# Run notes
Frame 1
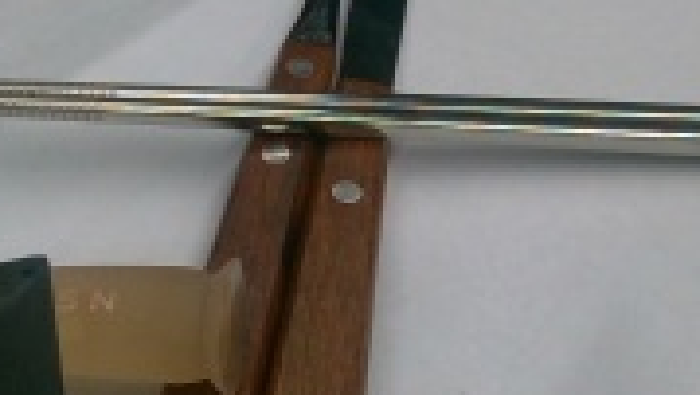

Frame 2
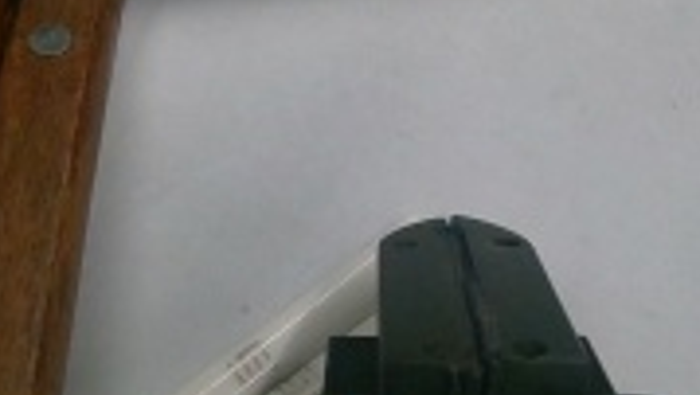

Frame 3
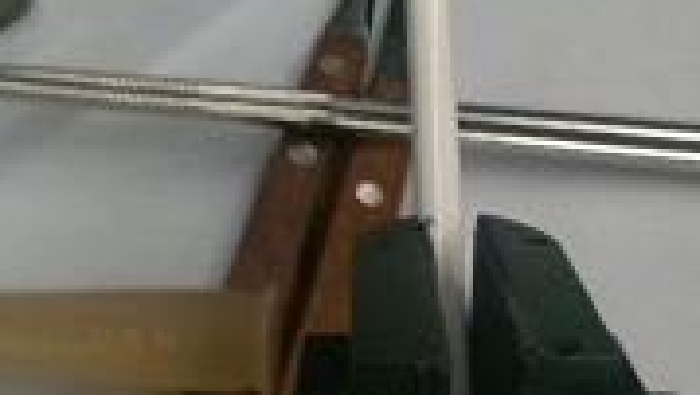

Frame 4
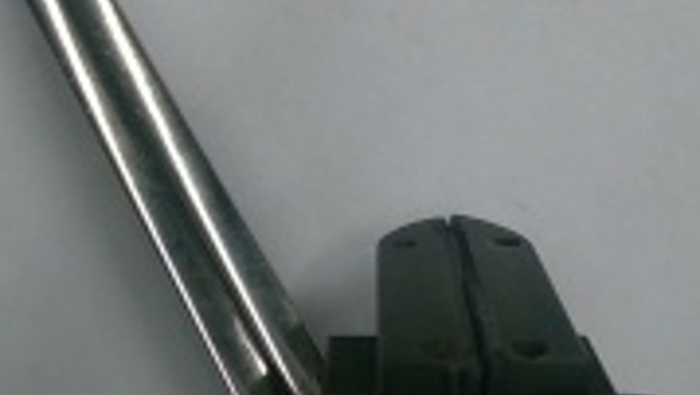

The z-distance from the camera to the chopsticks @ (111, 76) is 10.3 cm.
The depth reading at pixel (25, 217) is 11.5 cm.
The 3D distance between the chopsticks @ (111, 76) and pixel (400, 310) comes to 4.7 cm.
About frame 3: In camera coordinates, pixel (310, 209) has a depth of 18.1 cm.
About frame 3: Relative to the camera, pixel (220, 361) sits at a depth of 14.7 cm.
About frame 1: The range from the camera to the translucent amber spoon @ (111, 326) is 12.7 cm.
